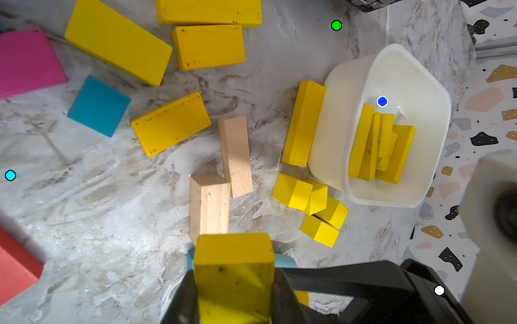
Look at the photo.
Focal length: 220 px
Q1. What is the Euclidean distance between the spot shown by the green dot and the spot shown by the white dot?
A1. roughly 262 millimetres

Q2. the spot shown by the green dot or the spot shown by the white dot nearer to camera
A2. the spot shown by the white dot

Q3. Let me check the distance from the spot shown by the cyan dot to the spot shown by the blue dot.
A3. roughly 438 millimetres

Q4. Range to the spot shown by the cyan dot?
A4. roughly 127 millimetres

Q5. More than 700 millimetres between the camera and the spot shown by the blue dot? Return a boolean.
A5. false

